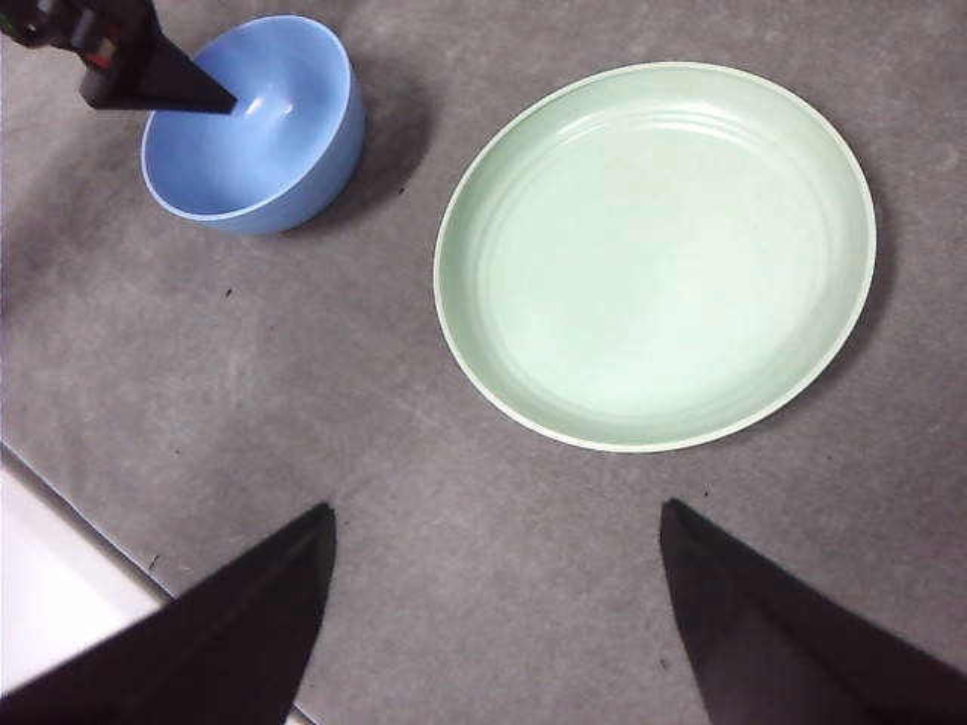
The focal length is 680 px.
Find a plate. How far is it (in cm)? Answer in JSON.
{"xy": [658, 249], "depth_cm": 34.0}
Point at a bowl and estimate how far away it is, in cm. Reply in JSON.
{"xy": [259, 127], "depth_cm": 43.8}
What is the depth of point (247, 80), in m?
0.43
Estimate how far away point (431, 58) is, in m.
0.43
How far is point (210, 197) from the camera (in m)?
0.41
